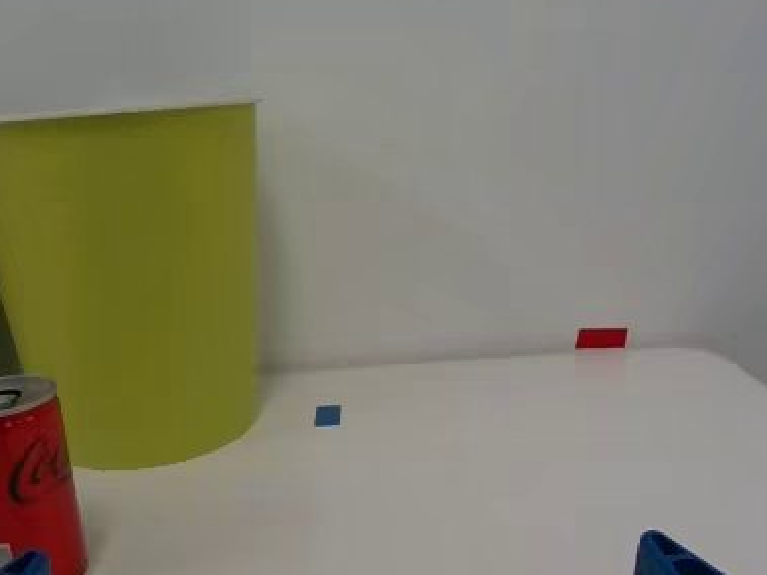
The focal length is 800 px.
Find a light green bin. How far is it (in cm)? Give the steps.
Location: (114, 280)
Edges: (102, 117), (131, 468)
Size in pixels = √((131 − 102)² + (468 − 117)²) = 352 px
Real size ≈ 22.7 cm
Depth = focal length × real size / size in pixels = 800 × 22.7 / 352 = 51.6 cm
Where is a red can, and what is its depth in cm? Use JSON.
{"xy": [11, 480], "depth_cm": 36.1}
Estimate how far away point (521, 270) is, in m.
0.68
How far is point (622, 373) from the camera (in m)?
0.65
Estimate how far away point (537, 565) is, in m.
0.40
